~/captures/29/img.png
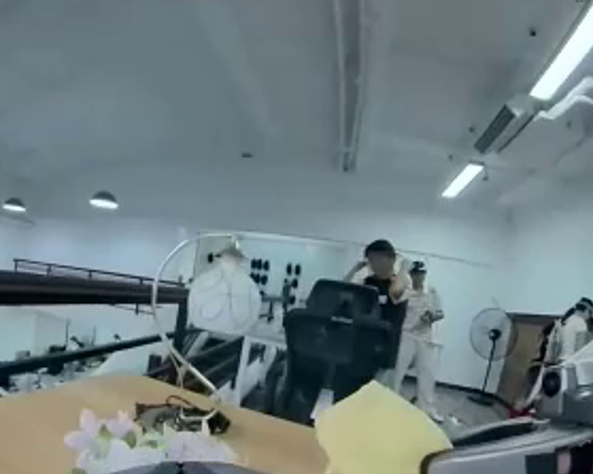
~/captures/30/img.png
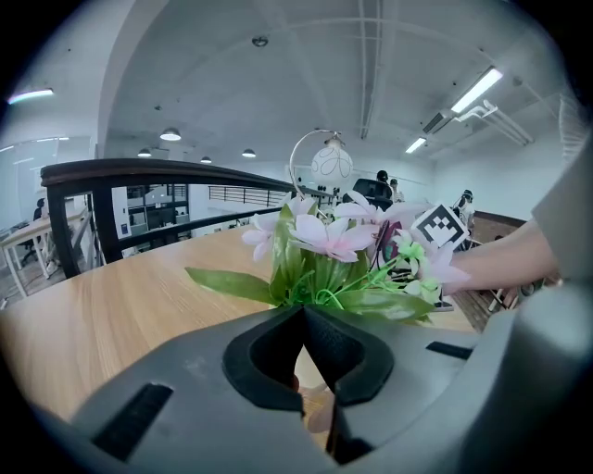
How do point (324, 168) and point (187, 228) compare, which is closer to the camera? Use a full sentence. Of point (187, 228) and point (324, 168), the one nearer the lens is point (324, 168).
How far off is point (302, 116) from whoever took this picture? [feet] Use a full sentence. In this image, the depth of point (302, 116) is roughly 11.8 feet.
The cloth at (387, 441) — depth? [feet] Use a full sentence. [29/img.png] Measured from the camera, the cloth at (387, 441) is 0.6 feet away.
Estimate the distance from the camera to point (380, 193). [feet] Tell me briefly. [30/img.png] Point (380, 193) sits 4.0 feet from the camera.
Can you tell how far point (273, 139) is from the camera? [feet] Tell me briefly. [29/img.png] Along the camera's viewing axis, point (273, 139) is 17.3 feet out.
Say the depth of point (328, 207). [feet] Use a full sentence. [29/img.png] From where the picture was taken, point (328, 207) is about 19.2 feet away.
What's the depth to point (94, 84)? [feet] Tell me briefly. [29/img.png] Point (94, 84) sits 11.8 feet from the camera.
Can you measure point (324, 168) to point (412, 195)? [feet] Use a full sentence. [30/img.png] Measured in 3D, the distance from point (324, 168) to point (412, 195) is 19.5 feet.
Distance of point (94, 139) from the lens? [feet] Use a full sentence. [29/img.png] The distance from the camera to point (94, 139) comes out to 16.4 feet.
